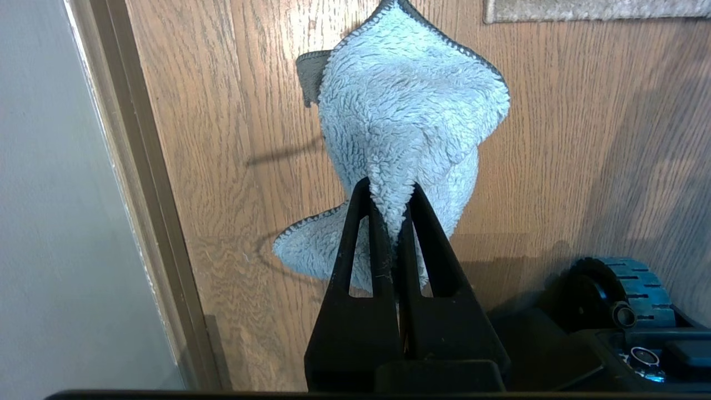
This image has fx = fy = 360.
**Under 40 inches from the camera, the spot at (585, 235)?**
yes

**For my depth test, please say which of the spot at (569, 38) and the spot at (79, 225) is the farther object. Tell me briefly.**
The spot at (569, 38) is more distant.

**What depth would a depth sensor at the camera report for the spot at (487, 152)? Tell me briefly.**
I'd say 18.4 inches.

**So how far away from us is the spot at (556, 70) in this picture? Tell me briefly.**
Roughly 16.7 inches.

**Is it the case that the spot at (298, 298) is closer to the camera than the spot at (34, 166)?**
no

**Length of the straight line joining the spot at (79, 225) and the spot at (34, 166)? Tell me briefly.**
Roughly 2.9 inches.

